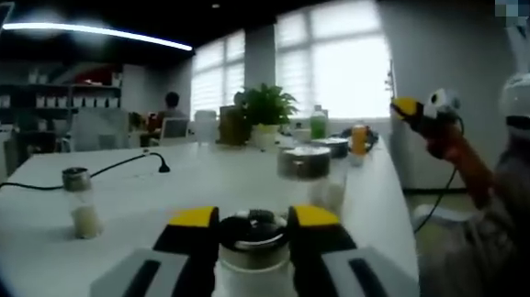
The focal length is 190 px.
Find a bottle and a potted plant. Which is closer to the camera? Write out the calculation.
Bottle: at (318, 118), depth ≈ 71.5 cm
Potted plant: at (269, 106), depth ≈ 102.8 cm
Depths: 71.5 < 102.8
Closer: bottle
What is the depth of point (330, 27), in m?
2.359
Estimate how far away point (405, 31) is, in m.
1.665
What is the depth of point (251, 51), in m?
3.288
